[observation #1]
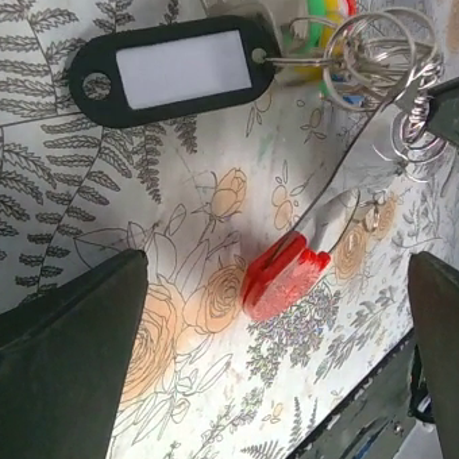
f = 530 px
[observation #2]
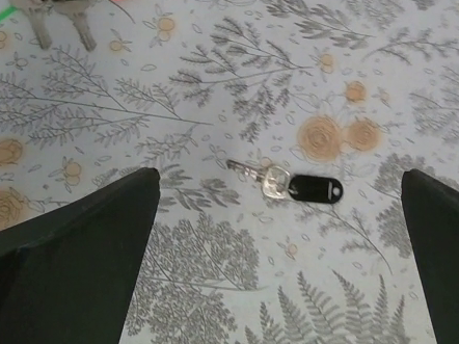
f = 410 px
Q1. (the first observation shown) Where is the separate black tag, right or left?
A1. Left.

